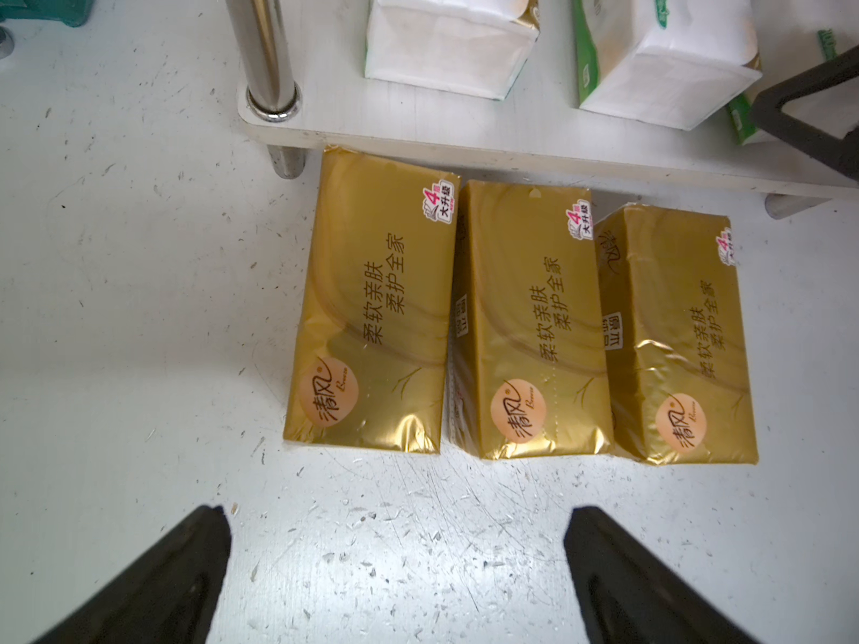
The horizontal offset in the image from the tool tip to the end gold box seen at (667, 269) is 6.7 in right.
The lateral shift required before the jaws line up with the white tissue pack seen at (452, 45) is 1.2 in right.
Measured along the approach axis, the fingertips are short of the white tissue pack seen at (452, 45) by 7.0 in.
